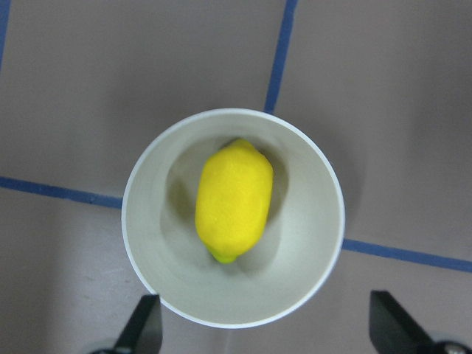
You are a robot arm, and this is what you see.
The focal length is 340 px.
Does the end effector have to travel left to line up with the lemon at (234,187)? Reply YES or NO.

YES

